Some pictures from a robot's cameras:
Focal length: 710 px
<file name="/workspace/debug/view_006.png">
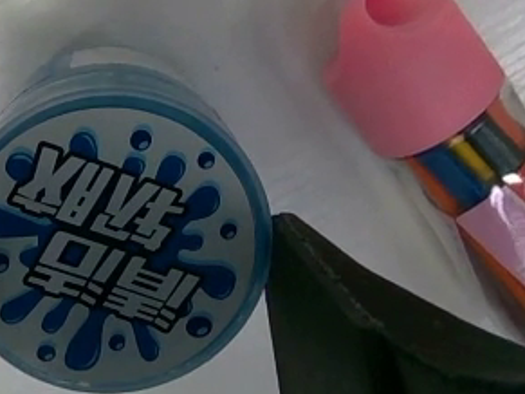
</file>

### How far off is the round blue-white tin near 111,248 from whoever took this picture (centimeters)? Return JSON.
{"answer_cm": 13.5}

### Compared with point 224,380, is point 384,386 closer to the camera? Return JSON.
{"answer": true}

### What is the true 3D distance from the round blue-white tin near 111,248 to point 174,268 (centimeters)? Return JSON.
{"answer_cm": 1.3}

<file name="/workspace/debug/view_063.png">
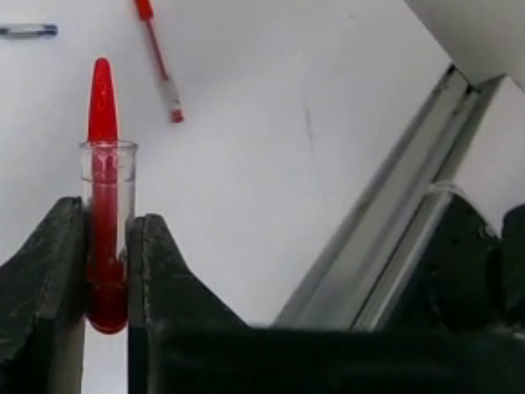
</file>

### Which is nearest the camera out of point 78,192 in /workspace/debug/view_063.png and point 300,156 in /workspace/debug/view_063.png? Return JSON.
{"answer": "point 78,192 in /workspace/debug/view_063.png"}

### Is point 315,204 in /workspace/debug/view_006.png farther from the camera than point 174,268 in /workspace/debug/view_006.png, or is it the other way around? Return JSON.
{"answer": "point 315,204 in /workspace/debug/view_006.png"}

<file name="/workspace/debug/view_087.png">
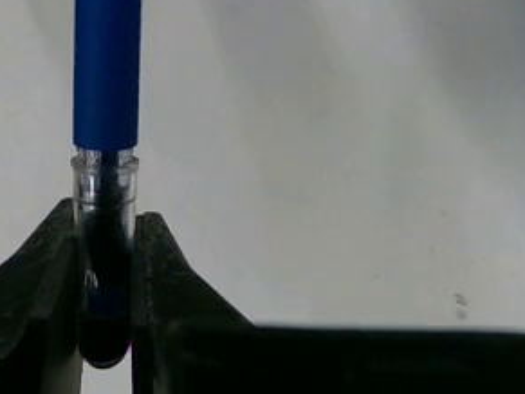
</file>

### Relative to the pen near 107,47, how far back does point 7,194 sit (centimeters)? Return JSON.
{"answer_cm": 33.1}

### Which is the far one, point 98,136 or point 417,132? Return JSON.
{"answer": "point 417,132"}

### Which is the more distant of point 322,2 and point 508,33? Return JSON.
{"answer": "point 322,2"}

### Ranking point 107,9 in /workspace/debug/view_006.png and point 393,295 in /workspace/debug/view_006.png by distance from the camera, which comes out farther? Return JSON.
{"answer": "point 107,9 in /workspace/debug/view_006.png"}

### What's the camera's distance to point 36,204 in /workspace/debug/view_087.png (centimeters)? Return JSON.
{"answer_cm": 41.3}

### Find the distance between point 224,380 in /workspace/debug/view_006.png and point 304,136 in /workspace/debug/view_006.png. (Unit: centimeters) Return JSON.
{"answer_cm": 9.1}

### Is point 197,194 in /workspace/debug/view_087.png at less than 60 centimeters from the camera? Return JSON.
{"answer": true}

